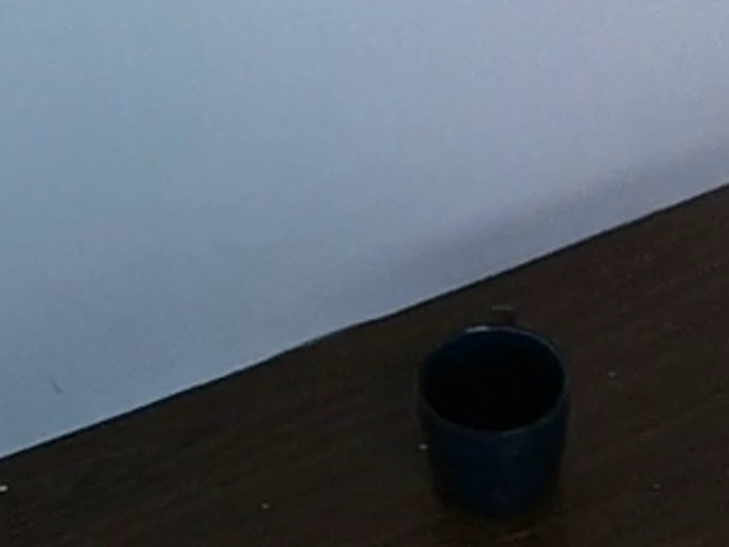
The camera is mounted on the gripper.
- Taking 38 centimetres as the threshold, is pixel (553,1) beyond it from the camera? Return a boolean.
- True
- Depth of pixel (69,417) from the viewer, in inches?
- 23.4 inches.
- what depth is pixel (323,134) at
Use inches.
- 21.9 inches.
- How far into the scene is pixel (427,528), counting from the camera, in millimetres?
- 480 millimetres.
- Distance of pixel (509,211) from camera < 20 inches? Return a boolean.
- False
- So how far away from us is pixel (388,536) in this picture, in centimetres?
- 48.0 centimetres.
